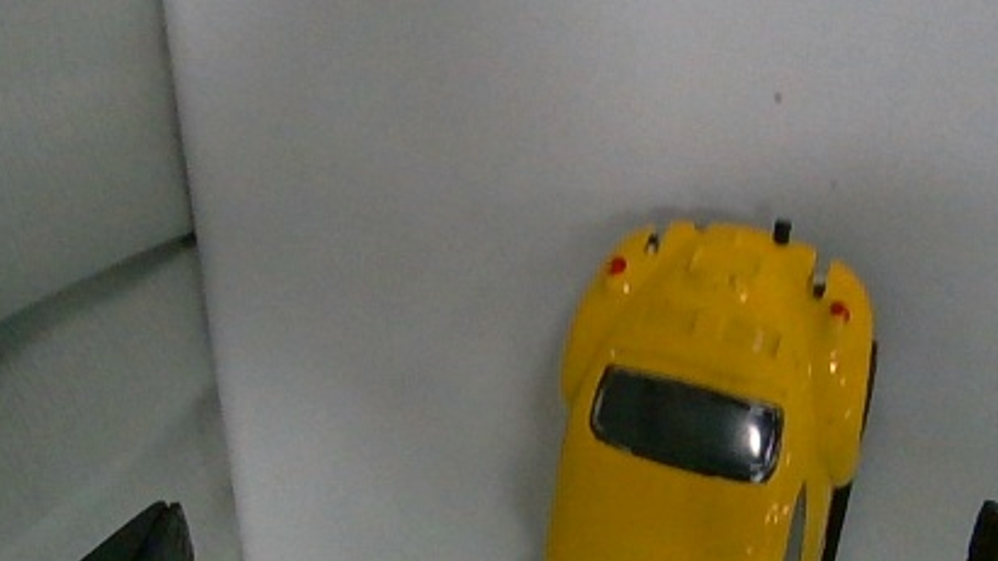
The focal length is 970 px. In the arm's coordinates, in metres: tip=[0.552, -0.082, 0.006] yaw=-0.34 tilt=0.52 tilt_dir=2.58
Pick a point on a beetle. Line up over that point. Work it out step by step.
Beetle: at (698, 523)
Where the gripper would land: (682, 359)
Gap right in the picture ≈ 0.008 m
Gap up in the picture ≈ -0.019 m
Picture right, in the arm's axes = (cos(yaw), sin(yaw)) = (cos(-0.34), sin(-0.34)) = (0.943, -0.333)
Picture up, in the arm's axes = (-sin(yaw), cos(yaw)) = (0.333, 0.943)
Move = gap right × picture right + gap up × picture up = 0.008 × (0.943, -0.333) + (-0.019) × (0.333, 0.943) = (0.001, -0.021) m
Target = tip + move = (0.552, -0.082) + (0.001, -0.021) = (0.553, -0.103) m
Distance to move = √(0.001² + (-0.021)²) = 0.021 m
Already lined up (within 0.02 m)? 0.021 ≥ 0.02, so no
